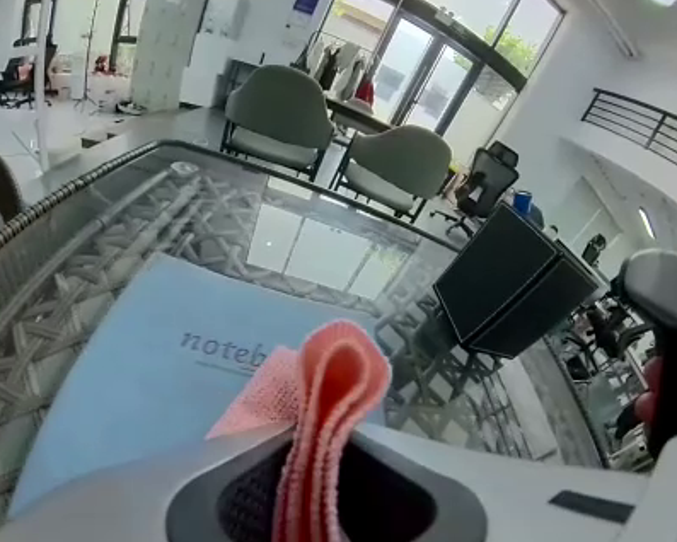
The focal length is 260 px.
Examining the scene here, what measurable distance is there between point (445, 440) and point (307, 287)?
16.1 centimetres

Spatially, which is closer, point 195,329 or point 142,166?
point 195,329

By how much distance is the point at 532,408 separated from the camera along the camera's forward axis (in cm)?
22.4

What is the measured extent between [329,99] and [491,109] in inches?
172.00

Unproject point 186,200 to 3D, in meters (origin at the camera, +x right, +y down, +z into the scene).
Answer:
(-0.152, -0.075, 0.234)

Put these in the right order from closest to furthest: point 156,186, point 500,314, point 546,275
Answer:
point 546,275, point 500,314, point 156,186

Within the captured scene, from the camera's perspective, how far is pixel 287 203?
0.31 metres

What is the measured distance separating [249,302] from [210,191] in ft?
0.60

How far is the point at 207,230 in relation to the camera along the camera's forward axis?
0.706 feet

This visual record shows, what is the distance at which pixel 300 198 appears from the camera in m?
0.33

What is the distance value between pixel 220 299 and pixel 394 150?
3.601ft

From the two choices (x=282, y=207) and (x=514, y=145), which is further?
(x=514, y=145)

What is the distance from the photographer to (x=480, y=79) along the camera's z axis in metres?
3.69

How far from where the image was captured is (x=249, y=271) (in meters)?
0.20

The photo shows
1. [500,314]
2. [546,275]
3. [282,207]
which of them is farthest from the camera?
[282,207]

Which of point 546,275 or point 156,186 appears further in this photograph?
point 156,186

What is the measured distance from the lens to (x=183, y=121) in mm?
2593

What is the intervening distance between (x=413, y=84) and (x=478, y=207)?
2.68 meters

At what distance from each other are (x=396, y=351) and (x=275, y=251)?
5.52 inches

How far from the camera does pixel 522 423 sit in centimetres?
20.0

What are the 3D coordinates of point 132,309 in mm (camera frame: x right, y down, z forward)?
(-104, 18, 106)

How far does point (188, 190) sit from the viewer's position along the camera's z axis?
0.813 feet

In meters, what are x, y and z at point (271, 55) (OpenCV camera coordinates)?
(-0.910, -3.227, 3.187)
